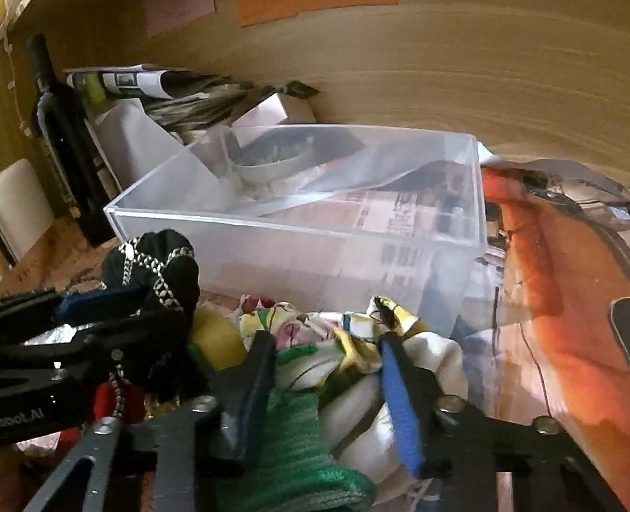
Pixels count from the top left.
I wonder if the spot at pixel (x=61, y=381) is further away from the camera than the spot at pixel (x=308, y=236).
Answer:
no
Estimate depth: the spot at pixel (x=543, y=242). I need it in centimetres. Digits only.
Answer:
23.0
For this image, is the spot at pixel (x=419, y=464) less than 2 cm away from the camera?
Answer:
no
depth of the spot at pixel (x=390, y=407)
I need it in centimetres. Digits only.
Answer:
9.1
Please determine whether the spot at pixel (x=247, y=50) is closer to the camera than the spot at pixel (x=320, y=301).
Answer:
no
